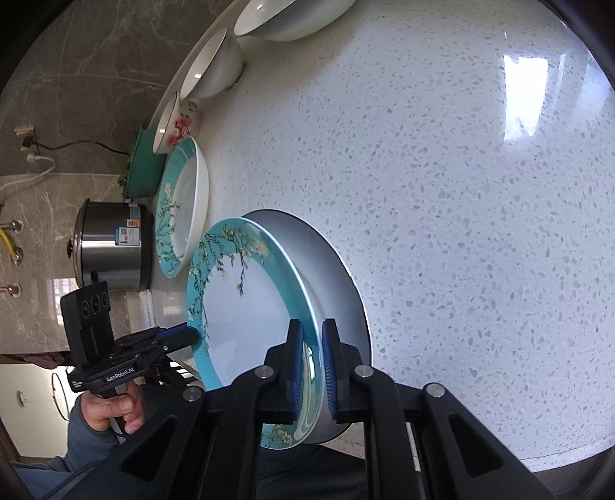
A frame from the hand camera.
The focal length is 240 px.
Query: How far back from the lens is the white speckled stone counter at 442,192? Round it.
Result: Its depth is about 0.08 metres.
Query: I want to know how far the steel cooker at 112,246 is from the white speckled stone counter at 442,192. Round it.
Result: 0.51 metres
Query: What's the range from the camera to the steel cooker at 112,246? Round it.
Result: About 0.34 metres.
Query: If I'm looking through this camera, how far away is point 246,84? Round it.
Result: Estimated at 0.19 metres.
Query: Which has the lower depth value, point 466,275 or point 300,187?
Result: It looks like point 466,275 is nearer.
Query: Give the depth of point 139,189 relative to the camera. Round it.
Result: It's about 0.38 metres away.
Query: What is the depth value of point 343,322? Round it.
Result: 0.11 metres or so.
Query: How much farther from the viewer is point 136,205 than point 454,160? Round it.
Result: Roughly 0.32 metres.
